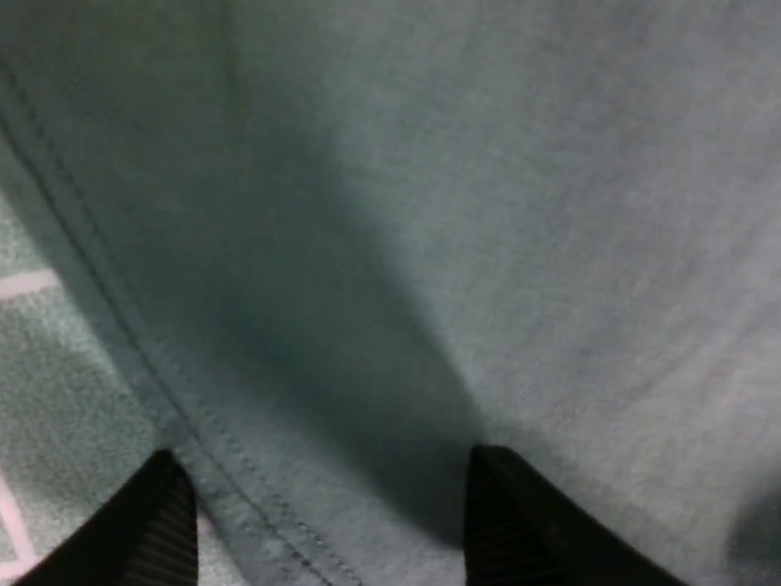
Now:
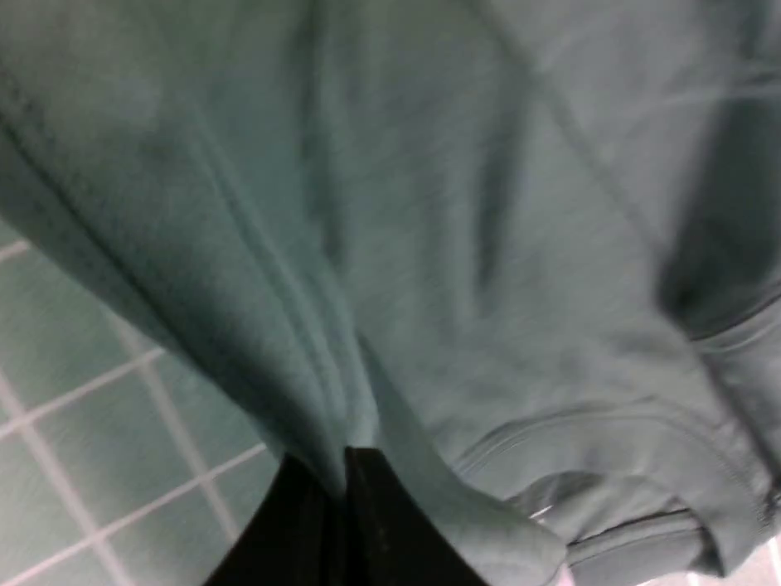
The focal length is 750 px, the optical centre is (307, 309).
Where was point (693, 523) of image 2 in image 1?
out of view
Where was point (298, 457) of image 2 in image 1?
on the gripper
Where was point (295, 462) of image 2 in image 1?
on the gripper
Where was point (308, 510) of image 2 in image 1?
on the gripper
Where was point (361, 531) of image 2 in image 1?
on the gripper
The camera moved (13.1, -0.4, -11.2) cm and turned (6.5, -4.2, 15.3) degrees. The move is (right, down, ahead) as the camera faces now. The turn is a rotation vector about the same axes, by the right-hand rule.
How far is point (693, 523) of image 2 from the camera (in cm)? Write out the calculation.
In image 1: out of view, so can't triangulate
Depth by eye ≈ 35.4 cm
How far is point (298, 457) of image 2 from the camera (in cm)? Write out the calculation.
In image 1: it moves with the camera, so can't triangulate
Depth by eye ≈ 11.0 cm
